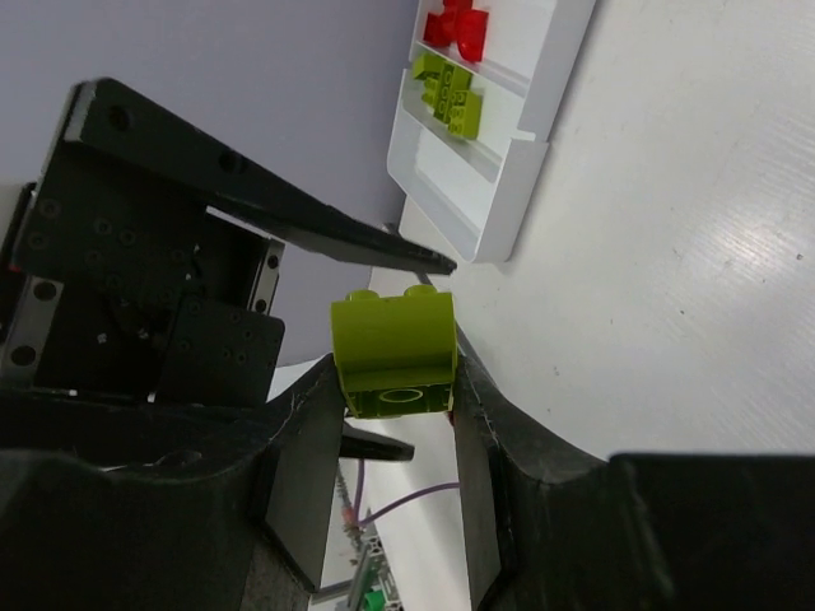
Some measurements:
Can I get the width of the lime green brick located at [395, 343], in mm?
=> 31
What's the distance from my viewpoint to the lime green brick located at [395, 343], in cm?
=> 12.6
